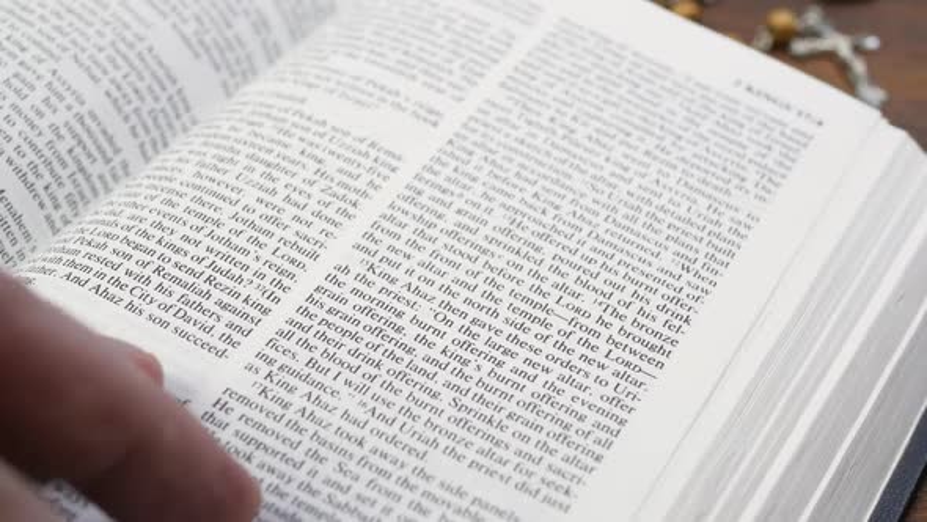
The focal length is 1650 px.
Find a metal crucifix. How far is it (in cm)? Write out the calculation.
Location: (831, 44)
Endpoints: (764, 27), (886, 93)
Span in the image = √((886 − 764)² + (93 − 27)²) = 139 px
True span ≈ 3.2 cm
Depth = focal length × true span ÷ span in the image = 1650 × 3.2 ÷ 139 = 38.0 cm
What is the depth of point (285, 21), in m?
0.367
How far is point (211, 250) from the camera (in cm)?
31.2
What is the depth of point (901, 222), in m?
0.328
